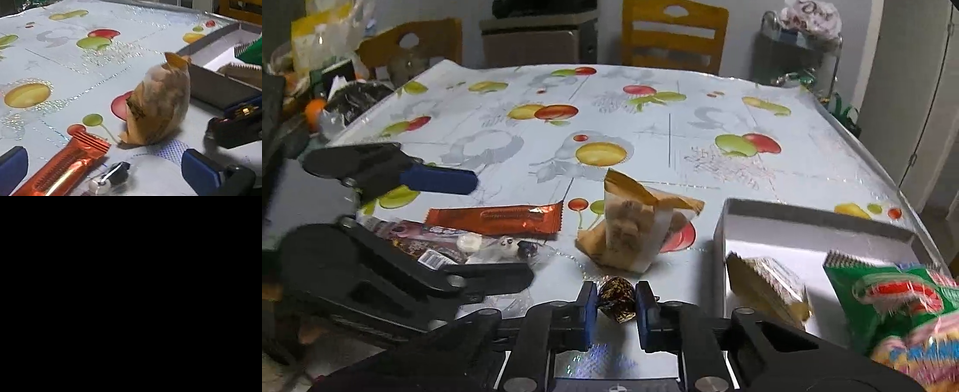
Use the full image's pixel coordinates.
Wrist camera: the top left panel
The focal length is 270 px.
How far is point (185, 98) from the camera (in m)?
0.209
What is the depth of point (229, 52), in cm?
34.4
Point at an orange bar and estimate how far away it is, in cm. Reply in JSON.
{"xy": [61, 174], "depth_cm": 17.7}
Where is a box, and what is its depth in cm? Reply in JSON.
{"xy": [209, 83], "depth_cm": 24.3}
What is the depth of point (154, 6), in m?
0.526
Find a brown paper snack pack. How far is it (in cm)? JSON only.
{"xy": [160, 109], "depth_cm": 20.4}
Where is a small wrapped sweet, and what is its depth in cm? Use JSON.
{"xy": [110, 179], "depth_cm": 17.2}
